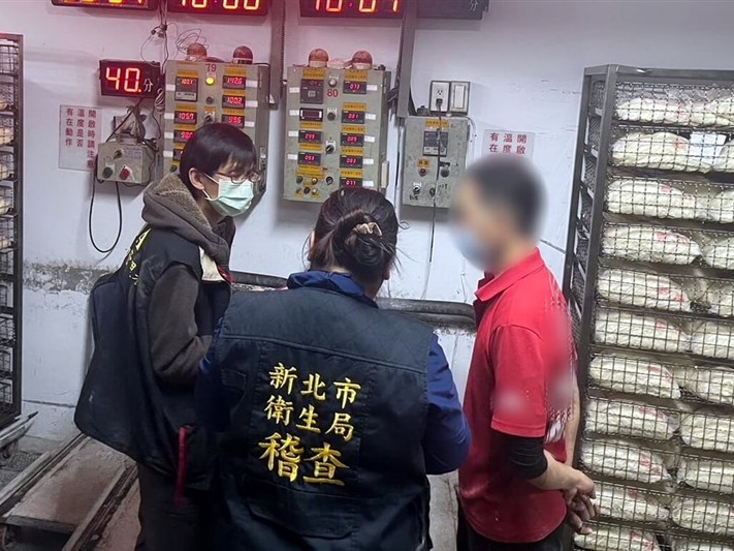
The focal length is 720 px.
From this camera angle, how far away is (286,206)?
10.1ft

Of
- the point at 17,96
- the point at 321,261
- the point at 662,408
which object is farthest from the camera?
the point at 17,96

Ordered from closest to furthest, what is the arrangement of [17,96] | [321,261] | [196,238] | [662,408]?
[321,261], [196,238], [662,408], [17,96]

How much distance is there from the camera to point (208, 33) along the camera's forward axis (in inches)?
118

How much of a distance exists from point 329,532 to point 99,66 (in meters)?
2.46

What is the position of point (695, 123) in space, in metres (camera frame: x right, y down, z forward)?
(1.02, -0.47, 2.24)

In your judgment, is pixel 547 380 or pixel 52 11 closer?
pixel 547 380

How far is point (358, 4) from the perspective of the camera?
2.76m

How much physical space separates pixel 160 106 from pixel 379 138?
37.1 inches

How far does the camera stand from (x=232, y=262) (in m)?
3.15

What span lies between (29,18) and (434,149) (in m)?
1.86

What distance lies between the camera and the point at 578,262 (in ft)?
9.19

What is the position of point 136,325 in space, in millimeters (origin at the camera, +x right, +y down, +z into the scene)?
(-528, 114, 1645)

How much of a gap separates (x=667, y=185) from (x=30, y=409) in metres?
2.92

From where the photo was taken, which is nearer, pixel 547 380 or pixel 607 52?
pixel 547 380

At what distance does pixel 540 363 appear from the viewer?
136 centimetres

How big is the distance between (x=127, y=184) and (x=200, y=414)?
6.67 feet

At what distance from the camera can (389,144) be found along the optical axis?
2940 mm

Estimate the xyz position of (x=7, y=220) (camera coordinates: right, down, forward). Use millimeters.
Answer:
(-1554, -237, 3097)

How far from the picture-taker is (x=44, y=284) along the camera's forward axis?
3301mm

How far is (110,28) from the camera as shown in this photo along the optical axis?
3.04 m

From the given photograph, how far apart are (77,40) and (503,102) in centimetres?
182

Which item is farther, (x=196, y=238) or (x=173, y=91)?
(x=173, y=91)
